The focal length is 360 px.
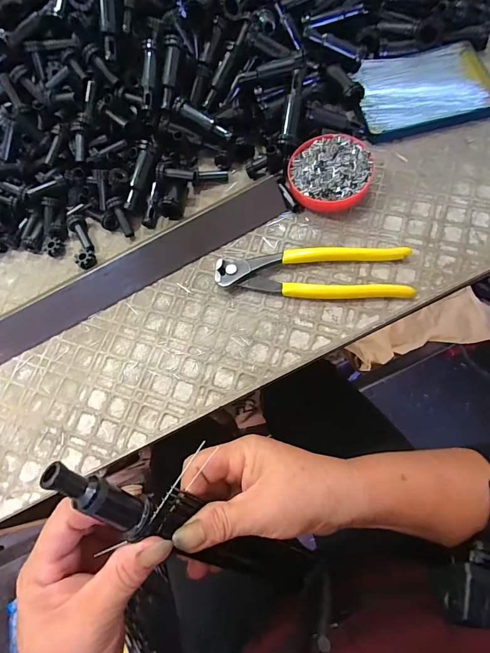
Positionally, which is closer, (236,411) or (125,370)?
(125,370)

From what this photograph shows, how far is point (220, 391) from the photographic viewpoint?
0.302m

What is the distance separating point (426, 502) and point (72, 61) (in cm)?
49.5

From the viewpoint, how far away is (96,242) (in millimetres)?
380

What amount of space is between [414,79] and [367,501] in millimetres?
418

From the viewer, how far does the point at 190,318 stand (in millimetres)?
331

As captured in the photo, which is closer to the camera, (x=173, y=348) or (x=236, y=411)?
(x=173, y=348)

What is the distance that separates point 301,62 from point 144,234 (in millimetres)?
226

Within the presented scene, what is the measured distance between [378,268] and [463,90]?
0.229 metres

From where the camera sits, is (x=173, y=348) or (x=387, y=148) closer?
(x=173, y=348)

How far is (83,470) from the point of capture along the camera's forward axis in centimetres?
29.8

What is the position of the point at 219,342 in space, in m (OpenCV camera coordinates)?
(-0.022, 0.014, 0.318)

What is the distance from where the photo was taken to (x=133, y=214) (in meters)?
0.371

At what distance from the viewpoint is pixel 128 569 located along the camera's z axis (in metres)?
0.202

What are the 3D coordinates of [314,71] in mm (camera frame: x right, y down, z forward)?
(72, -264, 376)

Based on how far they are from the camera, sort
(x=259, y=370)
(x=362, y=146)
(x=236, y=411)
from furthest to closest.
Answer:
(x=236, y=411), (x=362, y=146), (x=259, y=370)

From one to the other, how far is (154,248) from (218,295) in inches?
3.01

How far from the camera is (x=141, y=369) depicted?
0.320 m

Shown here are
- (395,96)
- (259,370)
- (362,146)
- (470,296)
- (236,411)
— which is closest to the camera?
(259,370)

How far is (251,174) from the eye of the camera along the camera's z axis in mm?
367

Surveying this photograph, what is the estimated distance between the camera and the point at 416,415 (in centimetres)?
104.0

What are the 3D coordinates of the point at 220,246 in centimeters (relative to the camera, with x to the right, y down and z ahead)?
(-2.4, -7.7, 35.2)

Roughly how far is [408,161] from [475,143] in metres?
0.066
